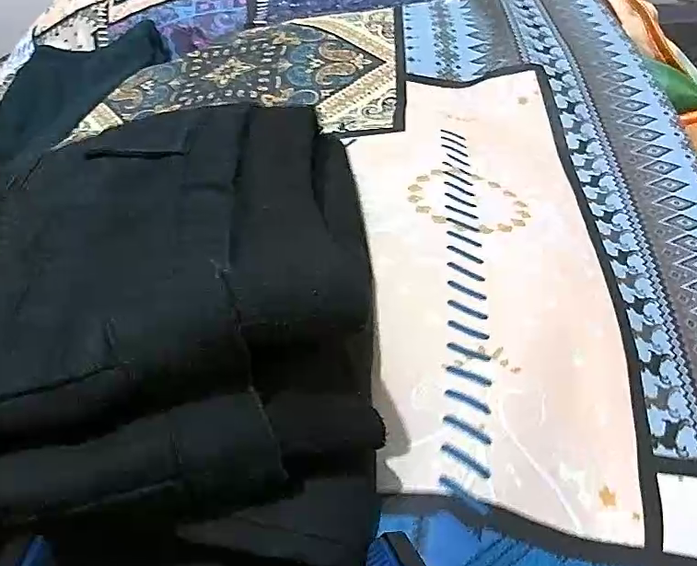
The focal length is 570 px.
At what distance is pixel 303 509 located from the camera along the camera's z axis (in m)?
0.112

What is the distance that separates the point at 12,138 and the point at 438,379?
499mm

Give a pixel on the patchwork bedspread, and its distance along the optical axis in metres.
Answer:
[525,271], 0.205 metres

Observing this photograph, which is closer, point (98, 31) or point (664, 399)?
point (664, 399)

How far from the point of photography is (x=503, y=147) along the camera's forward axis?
0.292m

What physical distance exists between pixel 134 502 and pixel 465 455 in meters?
0.083

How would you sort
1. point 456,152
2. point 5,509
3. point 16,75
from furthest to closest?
1. point 16,75
2. point 456,152
3. point 5,509

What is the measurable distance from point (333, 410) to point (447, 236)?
11.4 cm

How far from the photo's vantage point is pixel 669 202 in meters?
0.256

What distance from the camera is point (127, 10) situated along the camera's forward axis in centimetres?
59.7

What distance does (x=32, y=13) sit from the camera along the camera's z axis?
4.421 feet

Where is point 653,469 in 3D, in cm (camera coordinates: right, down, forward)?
(9.8, 5.0, 15.3)

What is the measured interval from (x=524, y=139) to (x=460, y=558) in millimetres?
248

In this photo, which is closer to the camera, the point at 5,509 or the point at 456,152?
the point at 5,509

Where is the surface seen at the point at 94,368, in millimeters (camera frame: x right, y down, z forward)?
(-47, 15, 98)

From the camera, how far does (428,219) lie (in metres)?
0.228

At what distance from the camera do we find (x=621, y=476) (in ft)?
0.490

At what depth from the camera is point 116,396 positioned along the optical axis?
0.100 metres
